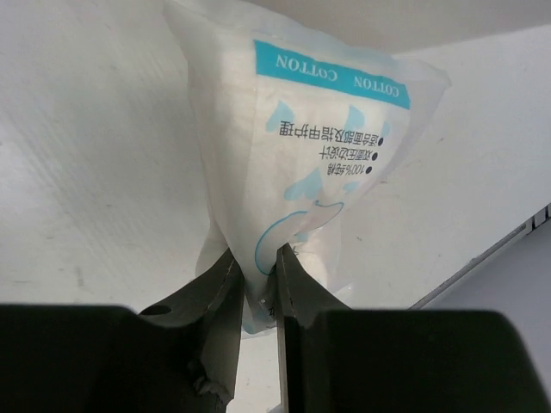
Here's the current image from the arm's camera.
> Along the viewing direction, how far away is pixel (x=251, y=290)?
around 11.7 centimeters
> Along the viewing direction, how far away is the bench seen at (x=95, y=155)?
around 22.7 centimeters
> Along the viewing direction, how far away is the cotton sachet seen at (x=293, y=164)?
around 10.2 centimeters
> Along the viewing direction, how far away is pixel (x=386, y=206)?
around 34.1 centimeters
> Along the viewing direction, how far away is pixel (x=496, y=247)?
around 46.0 centimeters
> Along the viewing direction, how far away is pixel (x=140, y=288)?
around 26.4 centimeters
